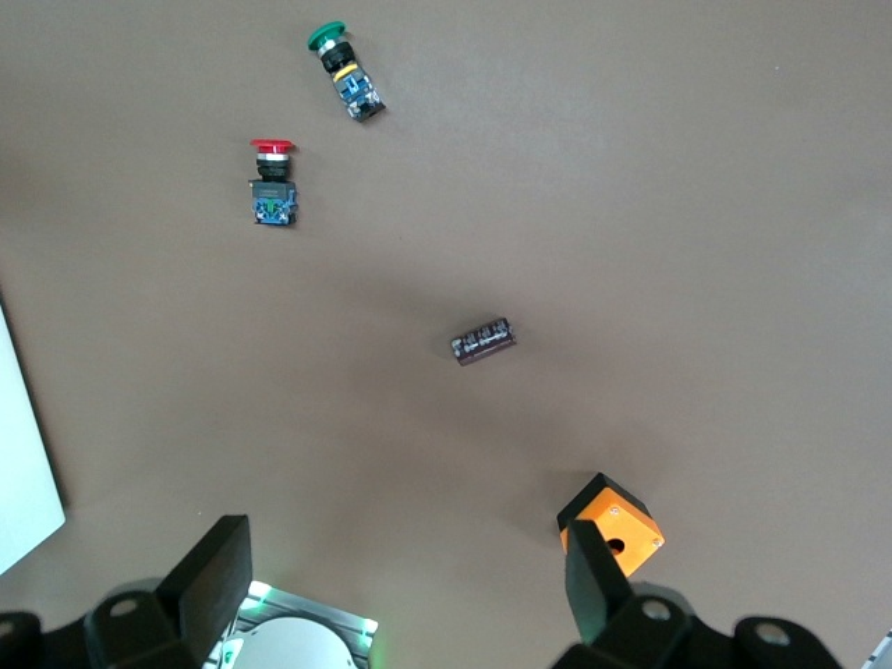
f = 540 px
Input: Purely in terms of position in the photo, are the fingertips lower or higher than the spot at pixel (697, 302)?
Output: lower
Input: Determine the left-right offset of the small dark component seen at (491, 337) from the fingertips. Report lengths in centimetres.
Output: 5.6 cm right
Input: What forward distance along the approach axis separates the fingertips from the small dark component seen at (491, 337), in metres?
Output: about 0.380 m
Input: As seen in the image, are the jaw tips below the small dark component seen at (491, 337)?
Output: yes
